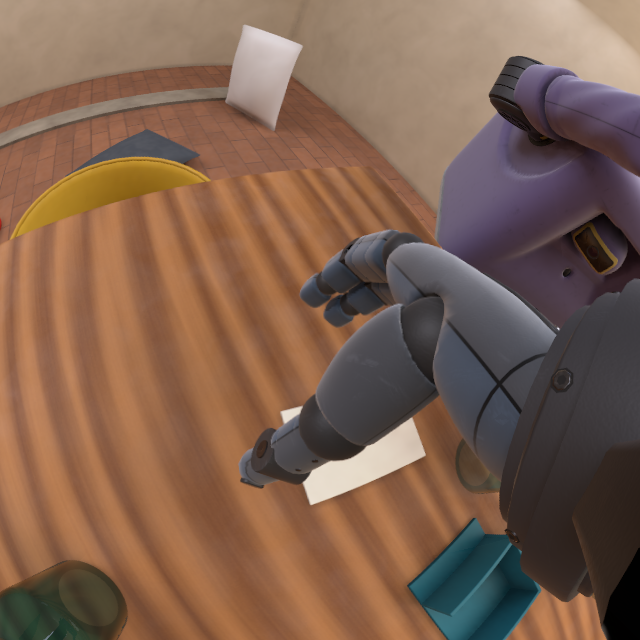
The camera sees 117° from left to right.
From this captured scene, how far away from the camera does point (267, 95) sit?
1.60 m

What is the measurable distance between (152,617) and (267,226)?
0.39 metres

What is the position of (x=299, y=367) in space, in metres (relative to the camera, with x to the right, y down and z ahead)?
(-0.018, 0.041, 0.269)

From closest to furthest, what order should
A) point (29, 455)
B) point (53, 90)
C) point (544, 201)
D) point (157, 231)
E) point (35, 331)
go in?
point (29, 455)
point (35, 331)
point (157, 231)
point (544, 201)
point (53, 90)

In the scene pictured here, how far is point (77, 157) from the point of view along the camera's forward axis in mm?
1217

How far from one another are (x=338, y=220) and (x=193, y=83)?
8.720ft

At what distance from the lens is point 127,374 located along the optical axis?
8.40 inches

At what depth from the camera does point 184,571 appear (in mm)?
158

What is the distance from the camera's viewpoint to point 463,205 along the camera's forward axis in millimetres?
522

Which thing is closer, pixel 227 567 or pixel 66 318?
pixel 227 567

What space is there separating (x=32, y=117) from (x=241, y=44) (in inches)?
65.30

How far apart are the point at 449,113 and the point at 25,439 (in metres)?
2.26

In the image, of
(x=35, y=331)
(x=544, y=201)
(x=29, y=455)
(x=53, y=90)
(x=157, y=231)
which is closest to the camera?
(x=29, y=455)

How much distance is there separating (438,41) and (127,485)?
2.43 metres

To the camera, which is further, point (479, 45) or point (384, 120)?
point (384, 120)

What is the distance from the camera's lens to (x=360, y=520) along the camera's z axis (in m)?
0.22

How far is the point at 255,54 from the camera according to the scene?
4.665 feet

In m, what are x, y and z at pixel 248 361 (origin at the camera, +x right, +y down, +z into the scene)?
(-0.060, 0.035, 0.255)

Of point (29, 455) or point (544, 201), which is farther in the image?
point (544, 201)

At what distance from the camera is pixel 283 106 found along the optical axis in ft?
6.88

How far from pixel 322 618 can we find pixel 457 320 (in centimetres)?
26.0

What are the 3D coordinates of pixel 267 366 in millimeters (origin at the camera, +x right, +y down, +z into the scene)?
(-44, 39, 259)

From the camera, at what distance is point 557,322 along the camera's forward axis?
56.2cm
